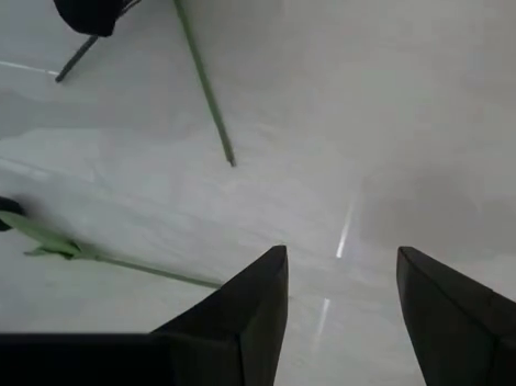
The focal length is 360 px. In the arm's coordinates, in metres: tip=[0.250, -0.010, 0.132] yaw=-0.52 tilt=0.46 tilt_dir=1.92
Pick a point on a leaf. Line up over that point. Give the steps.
Leaf: at (58, 245)
Where the gripper would land: (400, 214)
Gap right in the picture ≈ -0.308 m
Gap up in the picture ≈ -0.040 m
Picture right, in the arm's axes = (cos(yaw), sin(yaw)) = (cos(-0.52), sin(-0.52)) = (0.868, -0.497)
Picture up, in the arm's axes = (-sin(yaw), cos(yaw)) = (0.497, 0.868)
Move = gap right * picture right + gap up * picture up = -0.308 * (0.868, -0.497) + (-0.040) * (0.497, 0.868) = (-0.287, 0.118) m
Target = tip + move = (0.250, -0.010) + (-0.287, 0.118) = (-0.037, 0.108) m
Length of the move = sqrt((-0.287)^2 + 0.118^2) = 0.310 m
Lined up before the move (within 0.02 m)? 0.310 >= 0.02, so no
